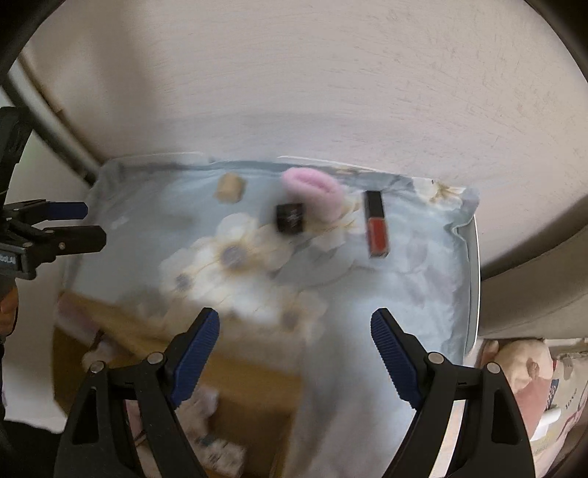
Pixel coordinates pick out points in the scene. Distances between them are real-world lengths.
Distance from point x=314, y=243 to point x=149, y=138?

Approximately 32.7 cm.

Distance from point x=365, y=378 to point x=283, y=268?

Approximately 15.6 cm.

Distance from point x=425, y=270 to point x=444, y=265?

Approximately 2.8 cm.

Need depth of point x=444, y=265 from the camera.

Estimated at 23.0 cm.

Say which is nearer to the lens: point x=463, y=111 or point x=149, y=138.

Point x=463, y=111 is closer.

Checking: how far is point x=314, y=243 from my camera right now?

It's about 26.4 cm away.

Point x=425, y=270: less than 10 cm from camera? Answer yes or no.

No

